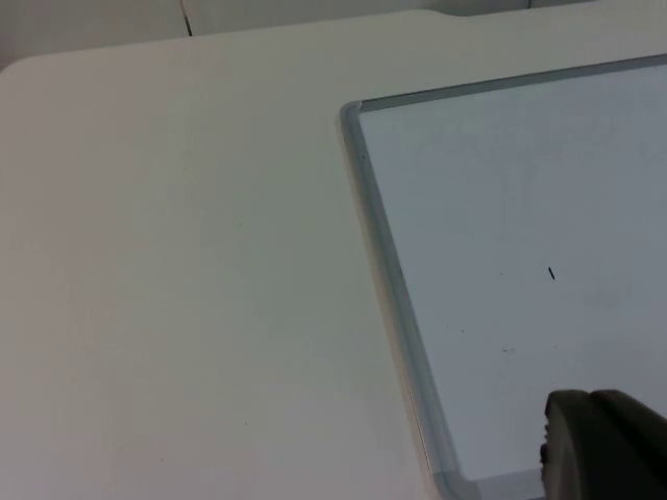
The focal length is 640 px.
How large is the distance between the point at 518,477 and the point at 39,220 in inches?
16.44

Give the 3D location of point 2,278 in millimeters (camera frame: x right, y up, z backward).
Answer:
(-256, -13, -494)

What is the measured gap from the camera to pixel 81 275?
0.492 metres

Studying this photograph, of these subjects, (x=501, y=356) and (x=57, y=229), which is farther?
(x=57, y=229)

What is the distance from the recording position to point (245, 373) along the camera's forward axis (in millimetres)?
429

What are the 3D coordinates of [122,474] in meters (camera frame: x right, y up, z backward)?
(-0.130, -0.129, -0.388)

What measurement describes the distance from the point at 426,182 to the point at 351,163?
0.070 m

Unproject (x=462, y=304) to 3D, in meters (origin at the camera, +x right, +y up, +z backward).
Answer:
(0.088, -0.031, -0.454)

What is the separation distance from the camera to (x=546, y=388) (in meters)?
0.408

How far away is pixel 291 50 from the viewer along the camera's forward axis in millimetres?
685

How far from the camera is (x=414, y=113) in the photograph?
599mm

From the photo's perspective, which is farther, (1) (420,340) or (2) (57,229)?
(2) (57,229)

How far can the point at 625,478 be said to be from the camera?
3.38 inches

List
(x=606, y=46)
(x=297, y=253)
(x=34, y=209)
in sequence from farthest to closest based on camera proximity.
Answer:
(x=606, y=46) > (x=34, y=209) > (x=297, y=253)

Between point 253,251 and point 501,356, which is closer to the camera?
point 501,356

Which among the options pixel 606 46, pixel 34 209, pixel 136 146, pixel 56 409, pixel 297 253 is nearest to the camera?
pixel 56 409

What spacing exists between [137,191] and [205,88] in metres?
0.154

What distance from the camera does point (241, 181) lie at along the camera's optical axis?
55.3 cm

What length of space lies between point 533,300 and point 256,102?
333 mm

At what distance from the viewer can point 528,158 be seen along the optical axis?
547mm

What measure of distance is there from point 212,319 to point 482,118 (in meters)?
0.309

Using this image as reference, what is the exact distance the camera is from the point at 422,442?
39.2 centimetres

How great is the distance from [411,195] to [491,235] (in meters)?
0.076
